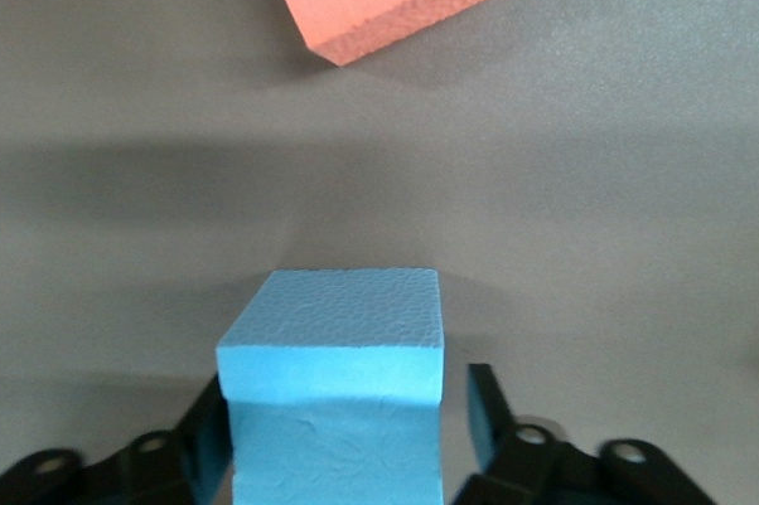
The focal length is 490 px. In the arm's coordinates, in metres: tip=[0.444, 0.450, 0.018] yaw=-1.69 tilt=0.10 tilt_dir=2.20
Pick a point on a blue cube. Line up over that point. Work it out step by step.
Blue cube: pixel (330, 384)
Going straight down, the gripper lands at: (355, 382)
Gap right in the image ≈ 0.000 m
Gap up in the image ≈ 0.023 m
Image right, in the arm's axes = (cos(yaw), sin(yaw)) = (cos(-1.69), sin(-1.69)) = (-0.119, -0.993)
Image up, in the arm's axes = (-sin(yaw), cos(yaw)) = (0.993, -0.119)
Move = gap right × image right + gap up × image up = 0.000 × (-0.119, -0.993) + 0.023 × (0.993, -0.119) = (0.023, -0.003) m
Goal = tip + move = (0.444, 0.450) + (0.023, -0.003) = (0.467, 0.447) m
Length of the move = √(0.023² + (-0.003)²) = 0.023 m
Lined up before the move (within 0.02 m)? 0.023 ≥ 0.02, so no
